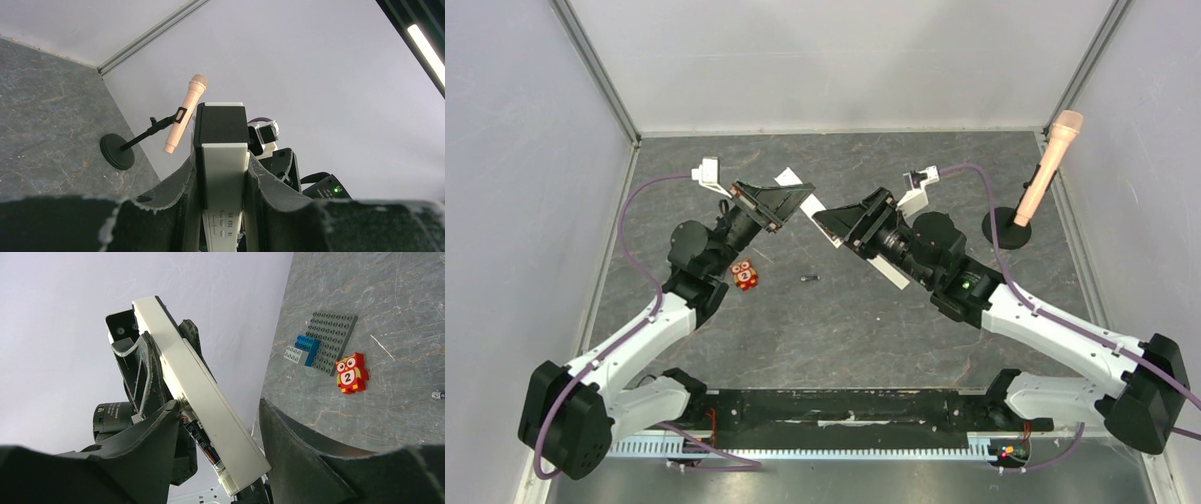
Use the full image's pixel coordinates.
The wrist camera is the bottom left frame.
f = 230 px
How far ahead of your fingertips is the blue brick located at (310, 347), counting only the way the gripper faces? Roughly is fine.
Close to 30 centimetres.
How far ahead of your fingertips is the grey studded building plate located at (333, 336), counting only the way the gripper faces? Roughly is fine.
Close to 29 centimetres.
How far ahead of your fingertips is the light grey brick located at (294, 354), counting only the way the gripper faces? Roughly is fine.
Close to 30 centimetres.
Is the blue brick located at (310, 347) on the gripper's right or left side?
Easy: right.
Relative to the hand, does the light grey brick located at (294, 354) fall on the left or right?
I'd say right.
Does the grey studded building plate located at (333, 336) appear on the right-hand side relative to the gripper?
Yes
